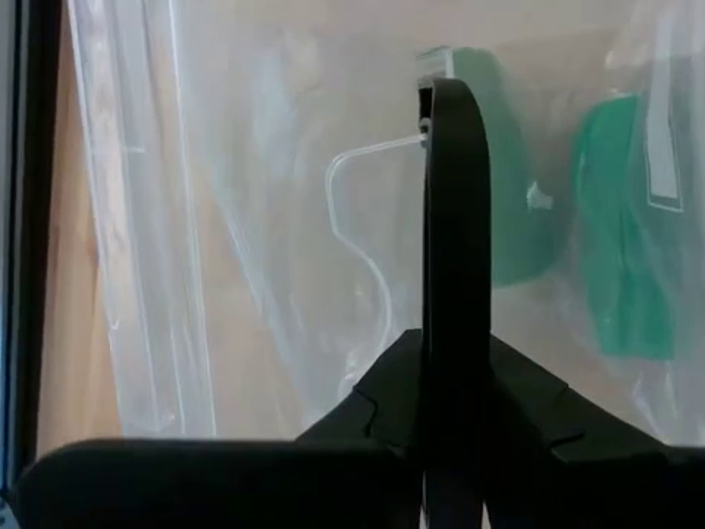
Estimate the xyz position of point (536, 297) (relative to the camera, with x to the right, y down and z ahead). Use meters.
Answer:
(0.101, 0.018, 0.252)

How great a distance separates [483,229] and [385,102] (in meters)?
0.205

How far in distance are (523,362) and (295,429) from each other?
29.0cm

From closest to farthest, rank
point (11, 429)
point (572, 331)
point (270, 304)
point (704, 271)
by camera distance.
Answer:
point (704, 271) < point (572, 331) < point (270, 304) < point (11, 429)

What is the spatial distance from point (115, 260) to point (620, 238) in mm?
351

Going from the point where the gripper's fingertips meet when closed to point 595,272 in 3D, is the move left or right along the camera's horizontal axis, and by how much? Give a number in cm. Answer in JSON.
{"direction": "right", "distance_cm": 10.6}

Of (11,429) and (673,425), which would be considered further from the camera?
(11,429)

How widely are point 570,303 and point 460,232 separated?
0.650ft

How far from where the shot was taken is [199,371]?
14.60 inches

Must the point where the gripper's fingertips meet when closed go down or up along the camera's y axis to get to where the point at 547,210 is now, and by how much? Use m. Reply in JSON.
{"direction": "up", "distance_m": 0.048}

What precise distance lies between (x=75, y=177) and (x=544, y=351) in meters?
0.357

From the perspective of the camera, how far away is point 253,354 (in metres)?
0.345

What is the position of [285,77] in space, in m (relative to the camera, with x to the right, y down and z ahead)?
(-0.039, -0.110, 0.285)

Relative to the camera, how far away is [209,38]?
30.1 cm

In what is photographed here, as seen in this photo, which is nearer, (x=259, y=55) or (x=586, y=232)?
(x=586, y=232)

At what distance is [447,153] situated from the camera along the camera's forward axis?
7.6 centimetres

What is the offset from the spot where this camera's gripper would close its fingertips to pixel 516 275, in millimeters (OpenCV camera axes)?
(70, -14, 146)

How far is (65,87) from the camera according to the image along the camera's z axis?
0.361 meters

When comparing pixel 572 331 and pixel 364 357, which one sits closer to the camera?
pixel 572 331

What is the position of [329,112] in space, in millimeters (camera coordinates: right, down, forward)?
(-13, -88, 279)

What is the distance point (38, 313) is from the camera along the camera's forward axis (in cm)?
42.9

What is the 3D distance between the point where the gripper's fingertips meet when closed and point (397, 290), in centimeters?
17.8

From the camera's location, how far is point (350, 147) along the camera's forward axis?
278 mm

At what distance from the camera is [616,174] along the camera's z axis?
22.2 cm

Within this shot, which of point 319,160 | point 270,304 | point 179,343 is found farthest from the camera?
point 179,343

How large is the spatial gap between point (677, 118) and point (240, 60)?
242 mm

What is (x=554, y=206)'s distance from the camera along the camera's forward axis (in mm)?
237
